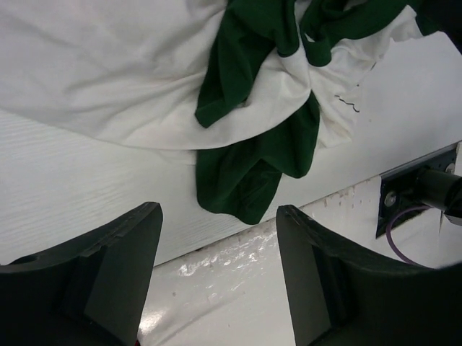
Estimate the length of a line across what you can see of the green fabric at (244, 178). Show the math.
True size ≈ 13.7 cm
Endpoints: (198, 201), (316, 143)
Size in pixels = √((316 - 198)² + (201 - 143)²) = 131 px
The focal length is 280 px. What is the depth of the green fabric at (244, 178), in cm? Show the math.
Depth = focal length × true size / size in pixels = 280 × 13.7 / 131 = 29.3 cm
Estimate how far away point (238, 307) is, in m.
0.393
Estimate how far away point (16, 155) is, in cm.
22.6
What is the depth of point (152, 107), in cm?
26.1
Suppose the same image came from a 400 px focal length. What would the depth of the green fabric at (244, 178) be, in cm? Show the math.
Depth = focal length × true size / size in pixels = 400 × 13.7 / 131 = 41.8 cm
